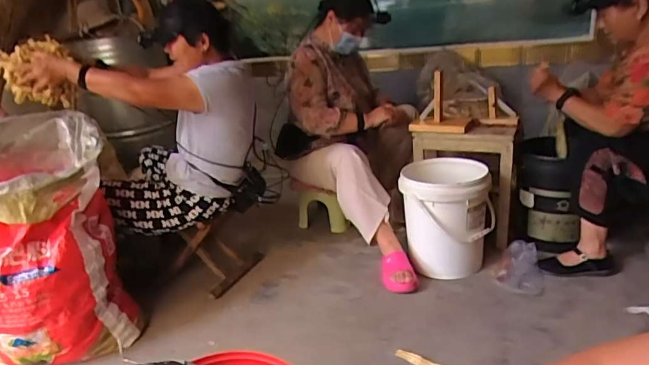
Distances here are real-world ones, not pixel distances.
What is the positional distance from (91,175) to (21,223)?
0.639ft

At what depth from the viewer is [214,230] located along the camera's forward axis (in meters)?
1.622

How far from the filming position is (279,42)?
7.186 ft

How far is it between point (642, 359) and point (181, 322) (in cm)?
132.4

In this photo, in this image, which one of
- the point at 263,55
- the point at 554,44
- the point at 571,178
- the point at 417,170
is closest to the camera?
the point at 571,178

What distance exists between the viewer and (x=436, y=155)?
164.5 cm

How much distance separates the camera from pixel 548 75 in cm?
141.9

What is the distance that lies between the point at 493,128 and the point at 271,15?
107.1 centimetres

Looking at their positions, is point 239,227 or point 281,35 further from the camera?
point 281,35

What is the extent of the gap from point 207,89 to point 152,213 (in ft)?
1.414

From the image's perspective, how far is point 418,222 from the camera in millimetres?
1458

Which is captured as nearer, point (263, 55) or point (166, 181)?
point (166, 181)

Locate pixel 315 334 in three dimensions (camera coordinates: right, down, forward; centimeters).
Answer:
(-2.6, 43.6, 132.2)

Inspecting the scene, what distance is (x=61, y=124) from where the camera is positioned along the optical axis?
126.3cm

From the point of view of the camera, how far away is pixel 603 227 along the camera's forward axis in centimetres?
139.5

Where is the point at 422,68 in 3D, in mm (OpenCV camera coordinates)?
(442, -516, 2115)

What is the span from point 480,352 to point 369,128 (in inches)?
31.06

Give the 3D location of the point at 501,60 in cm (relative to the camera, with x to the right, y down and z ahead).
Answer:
(75.2, -52.1, 200.7)

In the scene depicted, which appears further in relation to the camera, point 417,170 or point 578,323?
point 417,170

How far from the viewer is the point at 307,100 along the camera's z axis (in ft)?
5.337

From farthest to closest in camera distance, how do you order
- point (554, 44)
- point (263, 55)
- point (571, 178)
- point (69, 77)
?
point (263, 55)
point (554, 44)
point (571, 178)
point (69, 77)

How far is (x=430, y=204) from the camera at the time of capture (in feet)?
4.646

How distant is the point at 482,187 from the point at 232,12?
54.63 inches
